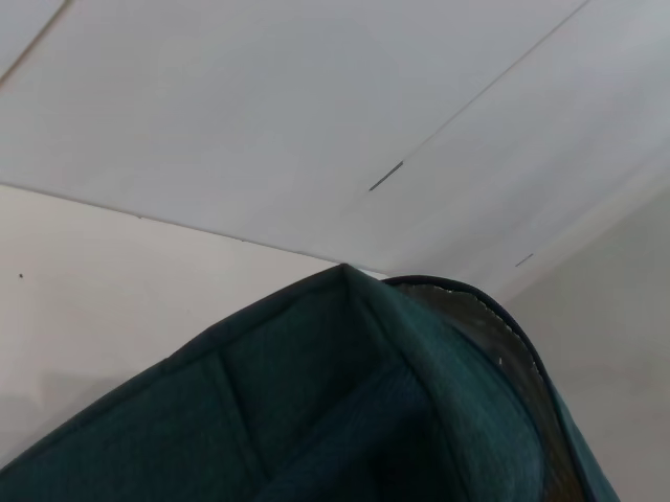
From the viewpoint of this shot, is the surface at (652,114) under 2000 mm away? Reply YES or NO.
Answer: YES
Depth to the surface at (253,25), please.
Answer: Its depth is about 372 mm.
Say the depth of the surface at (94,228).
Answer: 421 mm, roughly.
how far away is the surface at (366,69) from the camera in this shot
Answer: I'd say 464 mm.
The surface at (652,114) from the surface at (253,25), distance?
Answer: Estimated: 745 mm.
